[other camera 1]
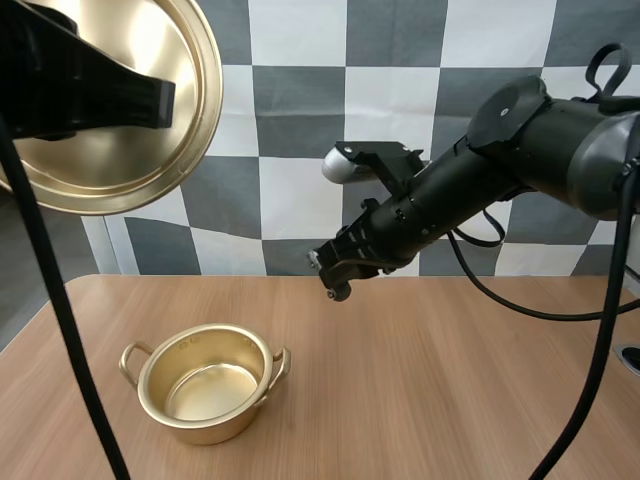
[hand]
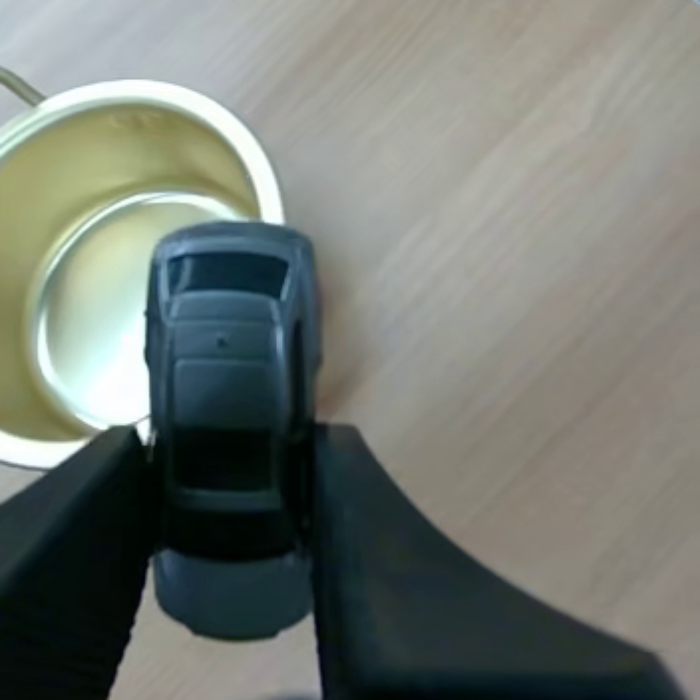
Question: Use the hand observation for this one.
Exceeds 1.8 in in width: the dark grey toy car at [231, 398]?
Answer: No

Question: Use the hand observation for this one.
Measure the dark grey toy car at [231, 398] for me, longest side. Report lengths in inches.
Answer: 2.4 in

